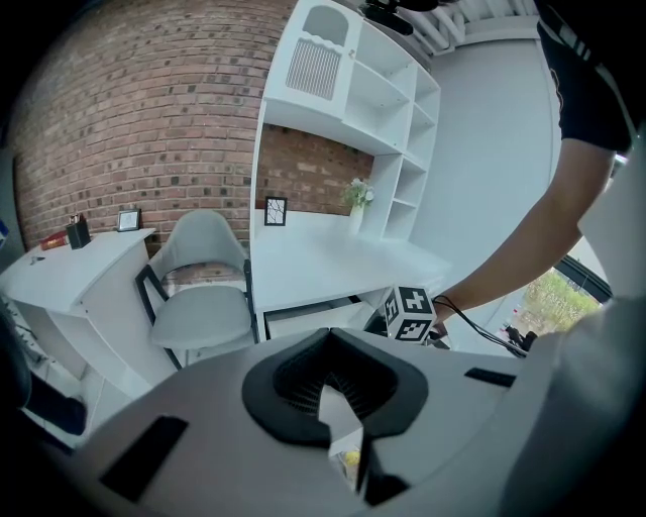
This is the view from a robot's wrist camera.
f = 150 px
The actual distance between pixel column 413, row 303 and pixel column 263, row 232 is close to 63.0 centimeters.
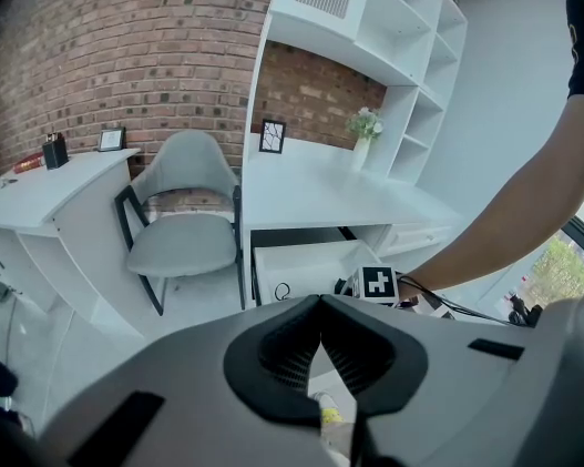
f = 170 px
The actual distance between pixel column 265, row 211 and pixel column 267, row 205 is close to 2.4 centimeters.
